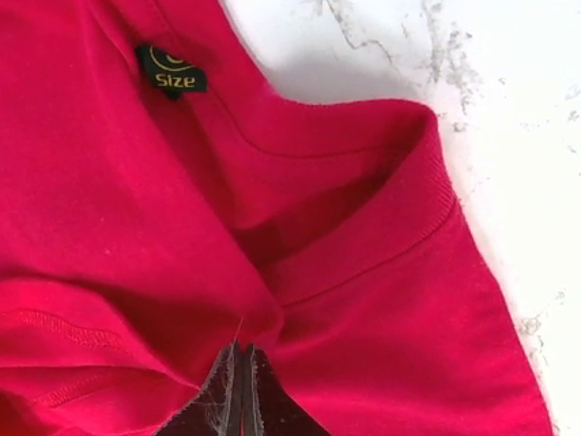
Input: in this photo, which way does the red cloth at column 52, row 236 have to slide to end up at the black size label at column 169, row 74: right or left?
Output: right
Input: Looking from the red cloth at column 52, row 236 in the image, is the black size label at column 169, row 74 up or down?
Output: up
